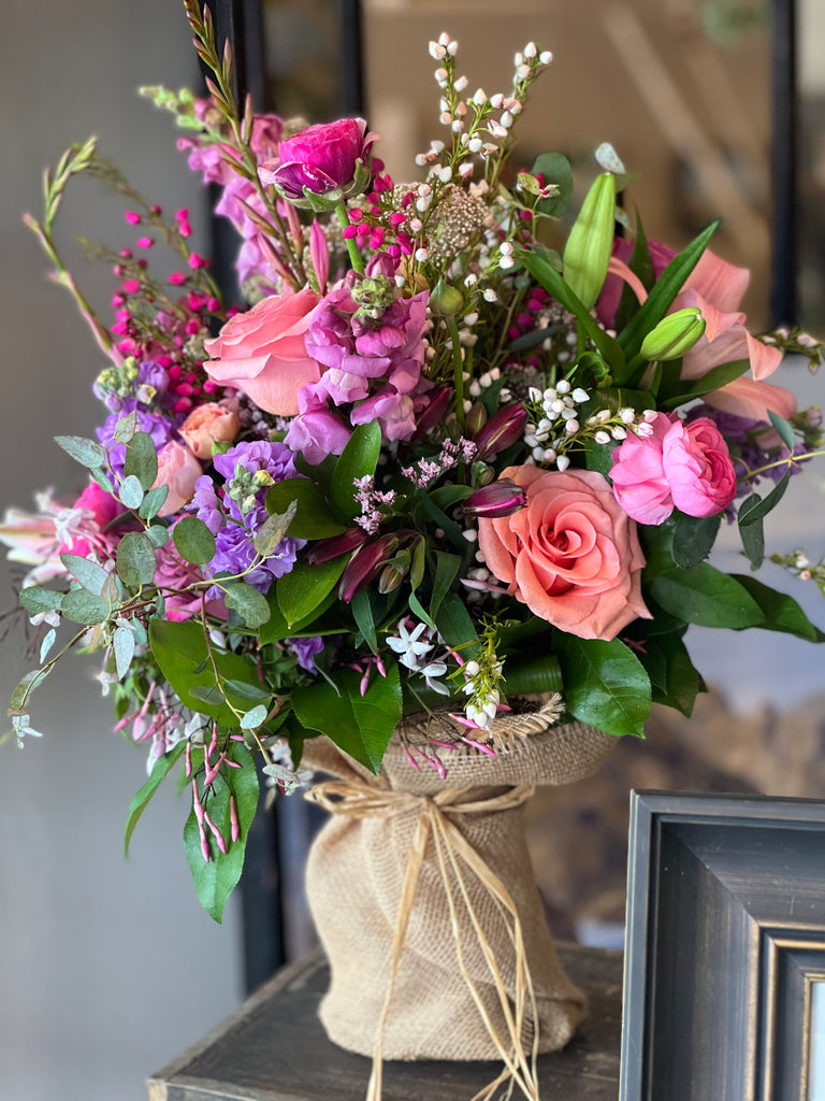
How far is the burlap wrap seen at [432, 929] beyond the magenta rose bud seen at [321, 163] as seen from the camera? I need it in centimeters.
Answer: It's 18 cm farther away.
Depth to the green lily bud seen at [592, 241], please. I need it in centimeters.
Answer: That's 84 cm.
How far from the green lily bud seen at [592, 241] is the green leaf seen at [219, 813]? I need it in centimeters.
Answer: Around 35 cm.
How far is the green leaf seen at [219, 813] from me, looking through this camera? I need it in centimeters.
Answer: Looks like 81 cm.
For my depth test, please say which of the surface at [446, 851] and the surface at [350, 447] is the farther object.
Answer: My answer is the surface at [446, 851].
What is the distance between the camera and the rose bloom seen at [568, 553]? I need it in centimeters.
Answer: Depth: 80 cm.
